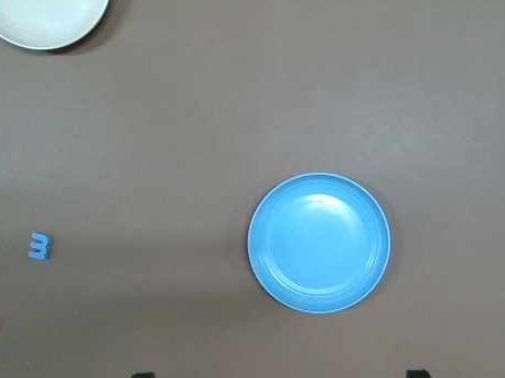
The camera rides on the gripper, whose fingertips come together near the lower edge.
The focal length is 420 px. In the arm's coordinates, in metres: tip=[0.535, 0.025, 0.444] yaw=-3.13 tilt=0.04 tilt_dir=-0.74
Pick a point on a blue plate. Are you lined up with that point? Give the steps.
Blue plate: at (319, 237)
Where the gripper would land: (308, 237)
Error right in the picture ≈ 0.016 m
Error up in the picture ≈ 0.000 m
Picture right, in the arm's axes = (cos(yaw), sin(yaw)) = (cos(-3.13), sin(-3.13)) = (-1.000, -0.012)
Picture up, in the arm's axes = (-sin(yaw), cos(yaw)) = (0.012, -1.000)
Move = error right * picture right + error up * picture up = 0.016 * (-1.000, -0.012) + 0.000 * (0.012, -1.000) = (-0.016, 0.000) m
Target = tip + move = (0.535, 0.025) + (-0.016, 0.000) = (0.519, 0.025) m
Length of the move = sqrt((-0.016)^2 + 0.000^2) = 0.016 m
Lined up (within 0.02 m)? 0.016 < 0.02, so yes
